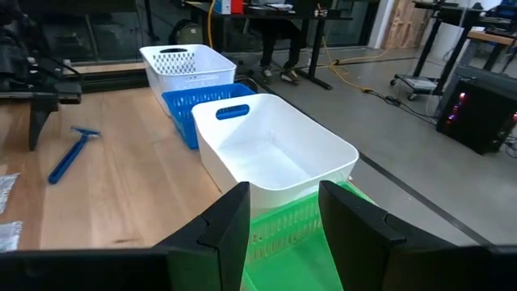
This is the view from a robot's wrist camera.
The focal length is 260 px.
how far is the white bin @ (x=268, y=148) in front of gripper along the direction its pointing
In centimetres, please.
30.4 cm.

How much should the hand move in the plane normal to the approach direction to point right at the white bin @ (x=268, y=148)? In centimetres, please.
0.3 cm left, then 9.9 cm down.

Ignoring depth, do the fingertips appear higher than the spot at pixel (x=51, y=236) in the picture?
Yes.

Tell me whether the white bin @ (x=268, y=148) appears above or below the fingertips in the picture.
Above.

